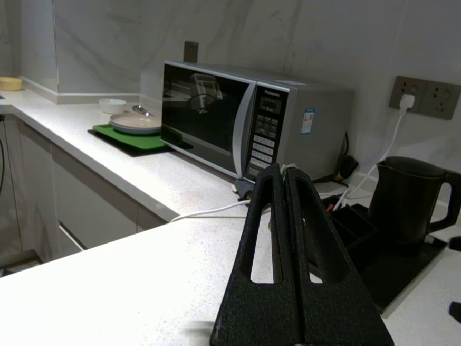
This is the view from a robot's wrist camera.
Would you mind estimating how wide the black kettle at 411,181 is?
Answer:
My estimate is 18.3 cm.
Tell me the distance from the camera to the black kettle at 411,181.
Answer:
I'd say 69.4 cm.
